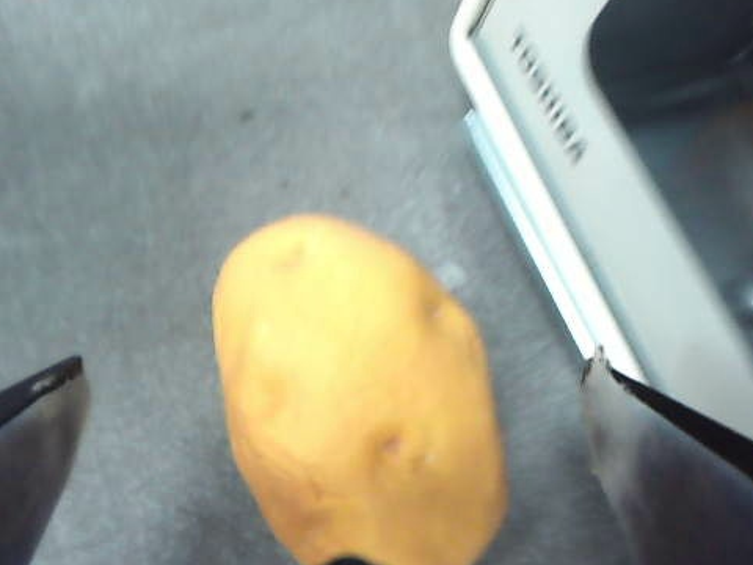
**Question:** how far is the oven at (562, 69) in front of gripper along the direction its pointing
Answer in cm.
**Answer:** 6.1cm.

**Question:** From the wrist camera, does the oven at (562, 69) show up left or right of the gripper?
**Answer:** Right.

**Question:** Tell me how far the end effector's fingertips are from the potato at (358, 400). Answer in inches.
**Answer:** 0.3in.

